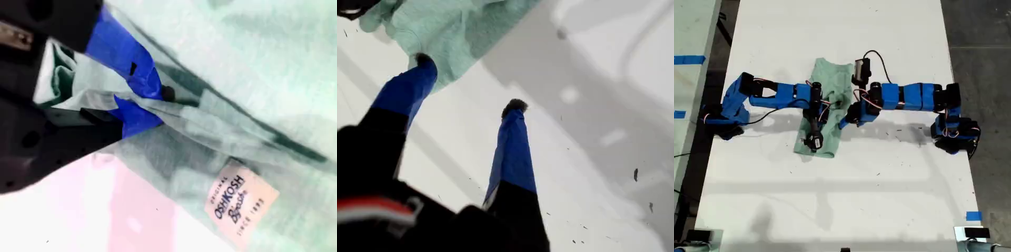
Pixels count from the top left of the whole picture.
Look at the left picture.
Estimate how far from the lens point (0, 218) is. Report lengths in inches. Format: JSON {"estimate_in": 9}
